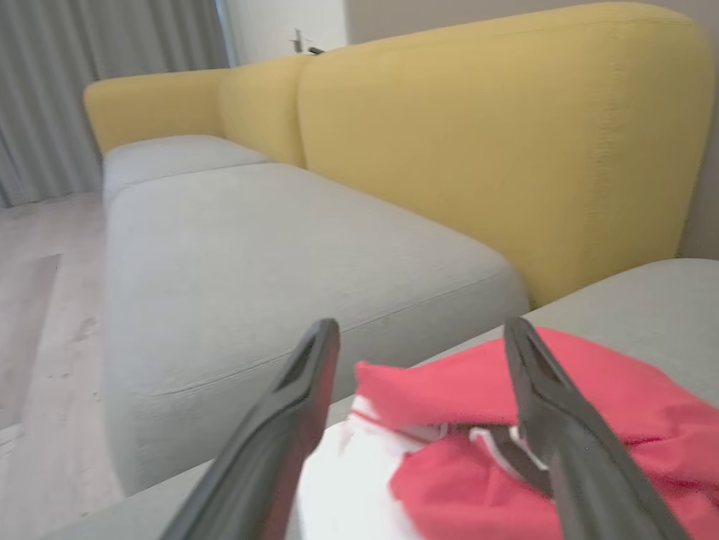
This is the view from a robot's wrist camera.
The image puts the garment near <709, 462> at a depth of 14.6 centimeters.
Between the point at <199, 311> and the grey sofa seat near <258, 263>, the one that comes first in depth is the point at <199, 311>.
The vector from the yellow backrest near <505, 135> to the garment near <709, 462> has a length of 58.7 centimeters.
